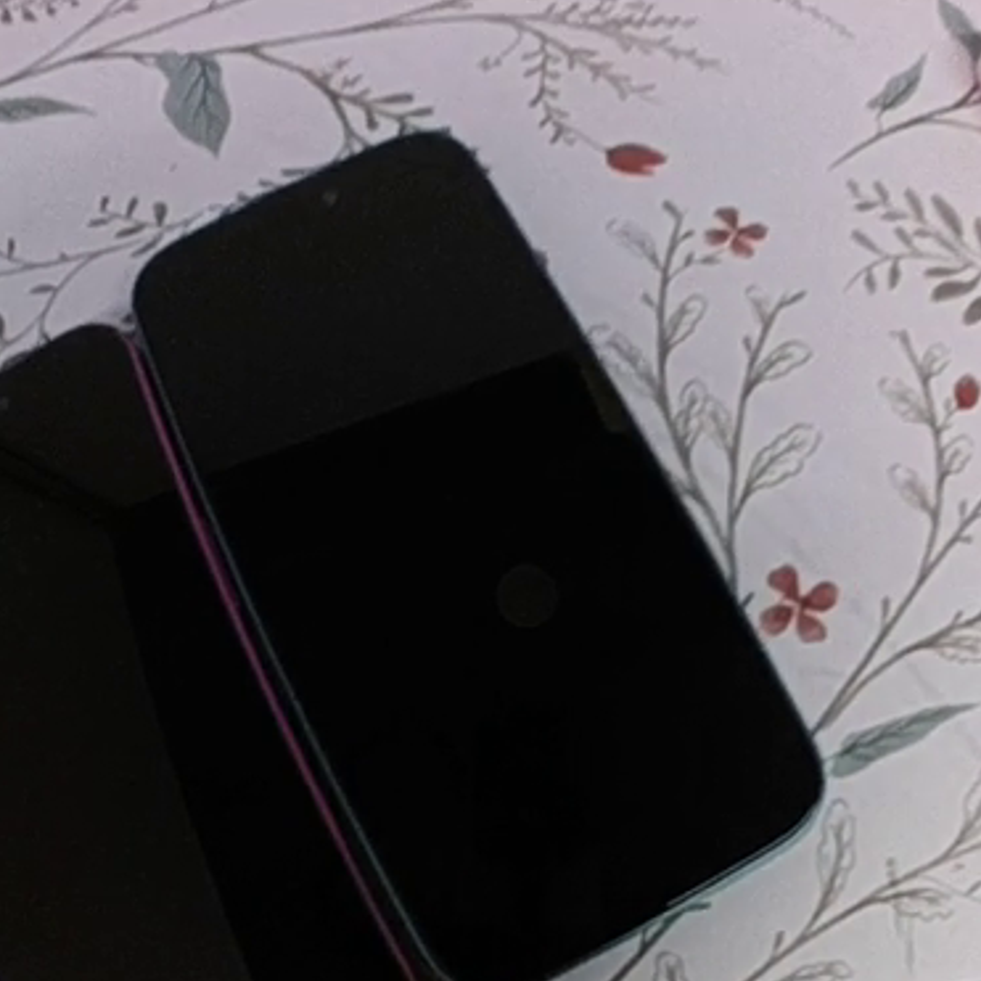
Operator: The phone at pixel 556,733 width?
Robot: 7.0 cm.
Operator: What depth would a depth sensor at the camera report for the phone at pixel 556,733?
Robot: 13.9 cm.
